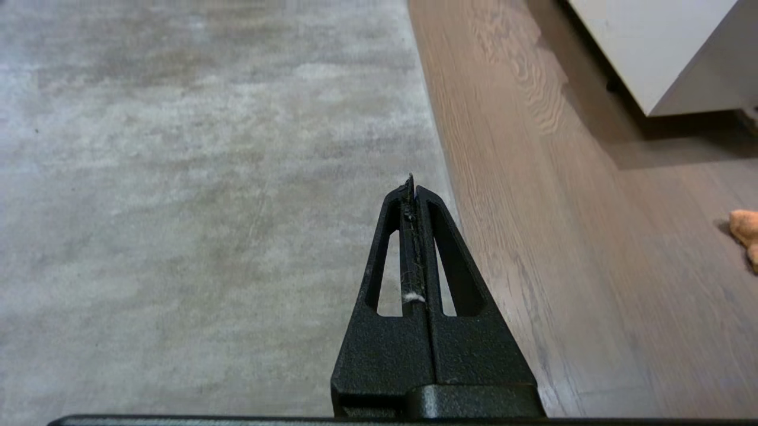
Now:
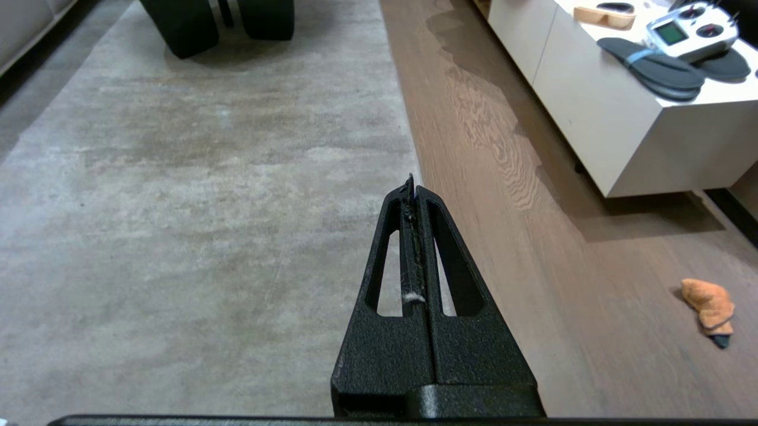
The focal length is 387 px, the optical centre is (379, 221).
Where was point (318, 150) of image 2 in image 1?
[309, 67]
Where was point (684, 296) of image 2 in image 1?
[732, 230]
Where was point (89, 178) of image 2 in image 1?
[44, 101]
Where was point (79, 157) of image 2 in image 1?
[30, 76]
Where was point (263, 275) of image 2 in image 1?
[247, 208]
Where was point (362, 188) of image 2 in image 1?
[360, 109]
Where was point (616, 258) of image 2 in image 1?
[653, 188]
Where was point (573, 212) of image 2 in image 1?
[604, 136]
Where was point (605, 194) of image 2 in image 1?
[647, 112]
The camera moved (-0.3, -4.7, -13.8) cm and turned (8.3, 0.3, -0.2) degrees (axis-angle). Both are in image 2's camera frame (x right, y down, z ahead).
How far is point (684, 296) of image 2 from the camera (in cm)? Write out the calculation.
Same point in image 1: (732, 230)
Lens distortion: small
Without the rotation = (732, 230) rotated by (-8.3, -0.3, 0.2) degrees = (733, 288)
Parallax in x = 733 − 684 = 49 px
Pixels from centre = 733 − 379 = 354 px
Depth = (focal length × move right − pixels from centre × move ahead) ÷ parallax = (387 × (-0.3) − 354 × (-13.8)) ÷ 49 = (-116.1 − (-4885.2)) ÷ 49 = 4769.1 ÷ 49 = 97.3 cm
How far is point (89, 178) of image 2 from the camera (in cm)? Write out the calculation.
Same point in image 1: (44, 101)
Lens distortion: small
Without the rotation = (44, 101) rotated by (-8.3, -0.3, 0.2) degrees = (52, 159)
Parallax in x = 52 − 89 = -37 px
Pixels from centre = 52 − 379 = -327 px
Depth = (focal length × move right − pixels from centre × move ahead) ÷ parallax = (387 × (-0.3) − (-327) × (-13.8)) ÷ (-37) = (-116.1 − 4512.6) ÷ (-37) = -4628.7 ÷ (-37) = 125.1 cm
